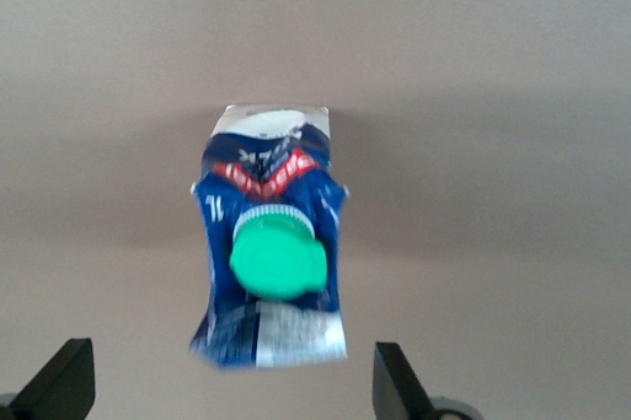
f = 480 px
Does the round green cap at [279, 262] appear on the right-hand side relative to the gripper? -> yes
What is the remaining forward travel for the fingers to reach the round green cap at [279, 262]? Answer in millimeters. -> approximately 14 mm
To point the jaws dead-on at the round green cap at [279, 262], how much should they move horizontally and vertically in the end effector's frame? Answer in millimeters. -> 15 mm to the right; 29 mm up
